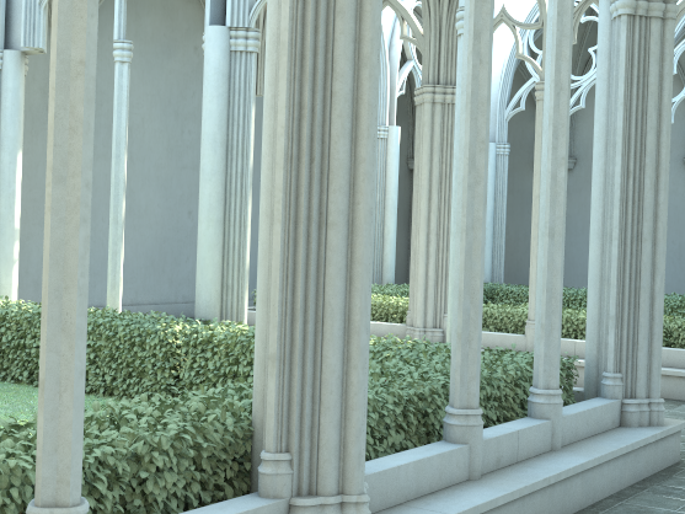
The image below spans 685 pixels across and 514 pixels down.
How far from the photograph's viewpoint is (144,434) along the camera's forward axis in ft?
17.2

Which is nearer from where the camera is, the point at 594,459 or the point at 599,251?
the point at 594,459

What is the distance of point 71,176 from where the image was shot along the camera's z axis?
4180mm

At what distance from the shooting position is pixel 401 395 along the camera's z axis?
7.01m

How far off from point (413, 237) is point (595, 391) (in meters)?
6.73

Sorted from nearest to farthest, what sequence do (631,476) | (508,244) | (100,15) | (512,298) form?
(631,476) < (100,15) < (512,298) < (508,244)

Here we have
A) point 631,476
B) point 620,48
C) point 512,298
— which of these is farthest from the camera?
point 512,298

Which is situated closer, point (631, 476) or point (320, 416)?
point (320, 416)

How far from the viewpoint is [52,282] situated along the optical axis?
4172 millimetres

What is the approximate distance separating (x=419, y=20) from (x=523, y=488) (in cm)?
1888

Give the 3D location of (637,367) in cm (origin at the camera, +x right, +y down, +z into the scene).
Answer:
(250, 93, 921)

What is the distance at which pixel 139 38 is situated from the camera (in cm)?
2184

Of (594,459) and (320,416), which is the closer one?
(320,416)

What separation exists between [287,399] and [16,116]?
32.0ft

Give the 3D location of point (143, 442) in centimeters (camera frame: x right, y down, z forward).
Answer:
(-92, 86, 510)

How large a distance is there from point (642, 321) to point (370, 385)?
3.23m

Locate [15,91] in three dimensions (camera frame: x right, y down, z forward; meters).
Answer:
(-4.16, -2.11, 13.95)

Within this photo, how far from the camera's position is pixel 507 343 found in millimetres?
15047

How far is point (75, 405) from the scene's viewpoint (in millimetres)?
4204

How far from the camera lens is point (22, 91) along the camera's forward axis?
14.0m

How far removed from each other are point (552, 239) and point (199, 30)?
16654 millimetres

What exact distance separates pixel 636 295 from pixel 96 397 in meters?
5.67

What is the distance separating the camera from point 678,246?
86.7 feet
